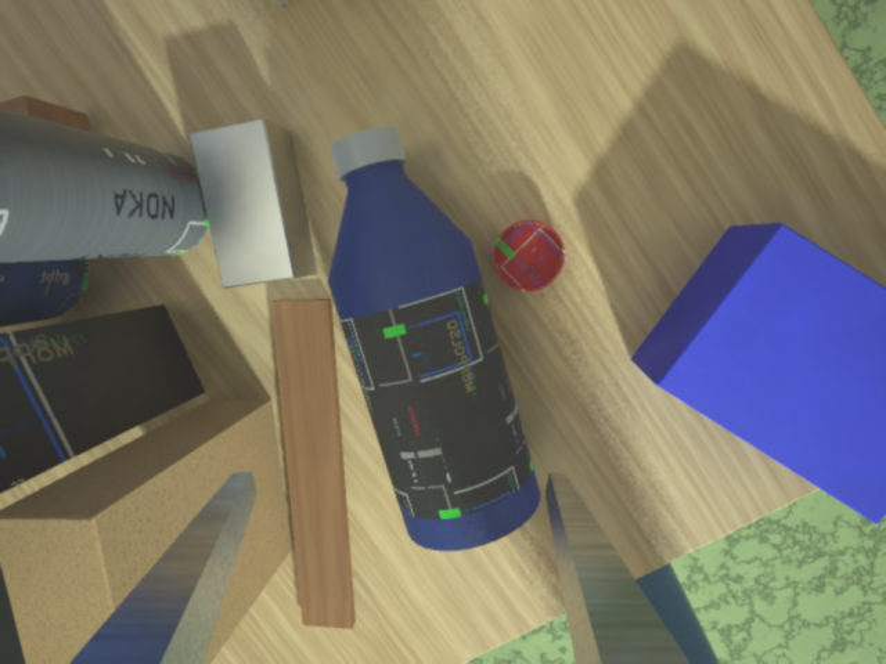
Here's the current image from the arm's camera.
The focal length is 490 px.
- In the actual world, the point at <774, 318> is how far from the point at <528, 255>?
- about 10.5 centimeters
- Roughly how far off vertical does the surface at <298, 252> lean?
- about 0°
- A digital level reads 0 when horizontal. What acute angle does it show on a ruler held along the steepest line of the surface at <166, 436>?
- about 90°
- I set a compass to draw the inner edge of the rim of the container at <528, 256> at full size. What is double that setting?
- about 3.1 centimeters
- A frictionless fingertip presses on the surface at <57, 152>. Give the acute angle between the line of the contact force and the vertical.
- about 90°
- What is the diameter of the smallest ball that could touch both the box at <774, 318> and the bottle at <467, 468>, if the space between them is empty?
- about 5.8 centimeters
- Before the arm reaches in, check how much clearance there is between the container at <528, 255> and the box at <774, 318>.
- about 5.4 centimeters
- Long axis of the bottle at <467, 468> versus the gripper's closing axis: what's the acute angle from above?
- about 73°
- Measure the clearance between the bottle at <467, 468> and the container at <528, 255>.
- about 1.0 centimeters
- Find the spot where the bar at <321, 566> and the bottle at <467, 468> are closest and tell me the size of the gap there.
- about 2.3 centimeters
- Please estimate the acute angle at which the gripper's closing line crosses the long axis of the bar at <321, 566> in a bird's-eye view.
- about 87°
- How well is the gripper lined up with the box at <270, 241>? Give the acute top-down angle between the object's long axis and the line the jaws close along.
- about 81°
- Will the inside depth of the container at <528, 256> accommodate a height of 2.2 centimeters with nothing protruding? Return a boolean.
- false
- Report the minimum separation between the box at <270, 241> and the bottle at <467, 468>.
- about 2.0 centimeters
